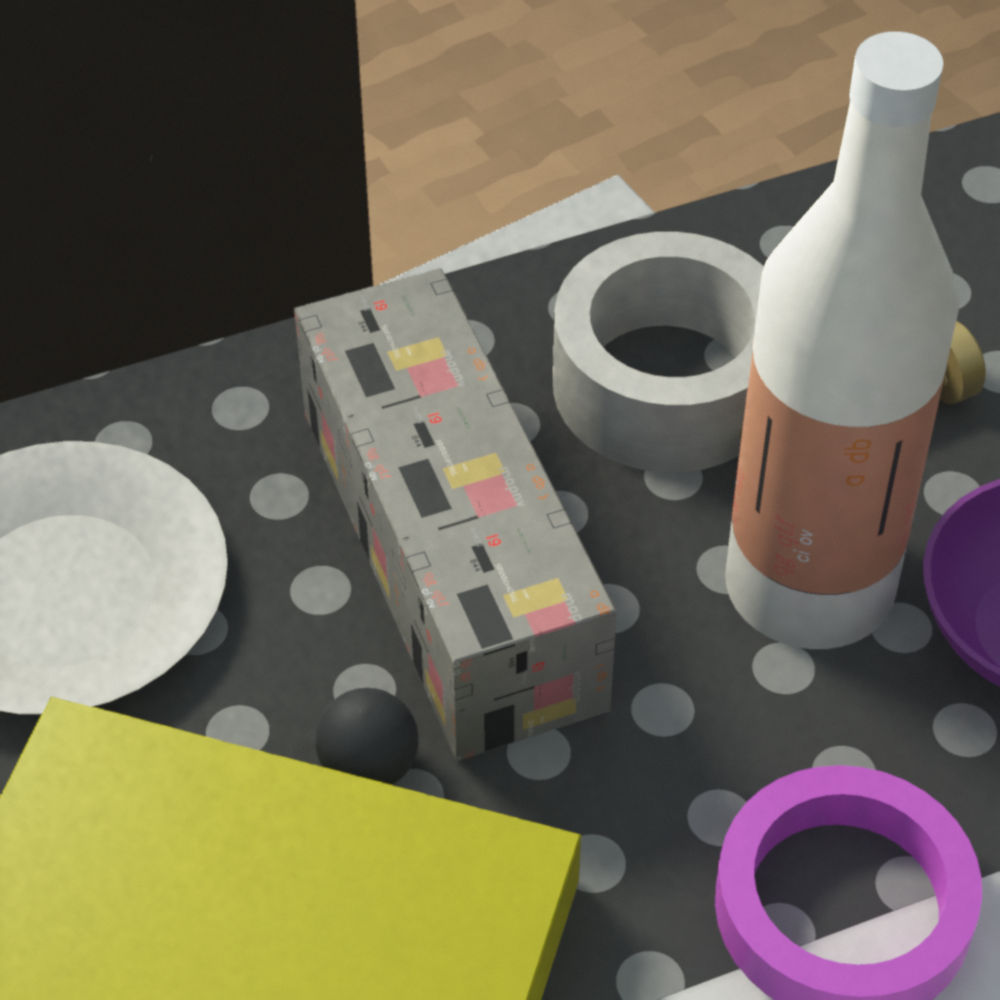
| closer: the ball at pixel 367,735 or point 386,219 | The ball at pixel 367,735. |
| depth reading for the bottle at pixel 846,373 | 2.9 feet. |
| closer to viewer point 9,604 vs point 24,378 | Point 9,604. |
| point 162,303 camera depth | 5.0 feet. |
| camera-nearest of point 503,173 and point 926,170 | Point 926,170. |
| camera range to point 588,421 | 3.6 feet. |
